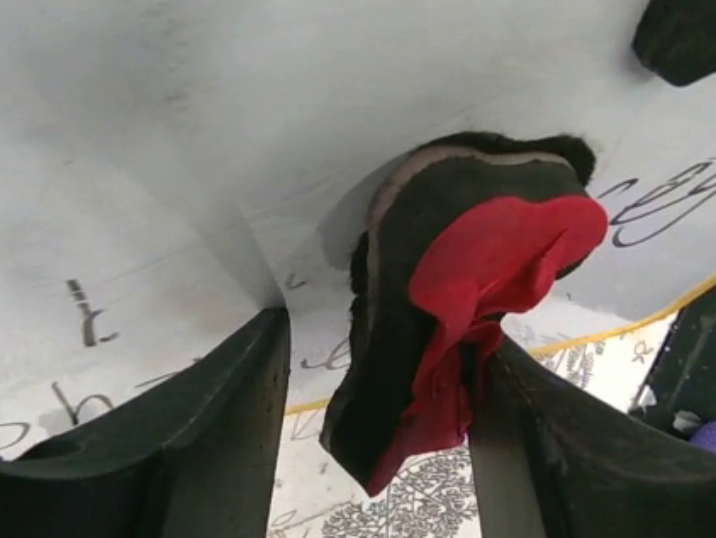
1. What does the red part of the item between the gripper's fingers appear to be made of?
It appears to be made of a soft fabric, such as felt.
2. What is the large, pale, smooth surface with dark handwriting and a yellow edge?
It appears to be a whiteboard.
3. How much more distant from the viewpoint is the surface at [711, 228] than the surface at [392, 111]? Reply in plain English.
3.2 inches farther.
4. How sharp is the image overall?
The image is somewhat soft and grainy, with limited fine detail.
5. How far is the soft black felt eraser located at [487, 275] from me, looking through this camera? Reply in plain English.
That's 4.2 inches.
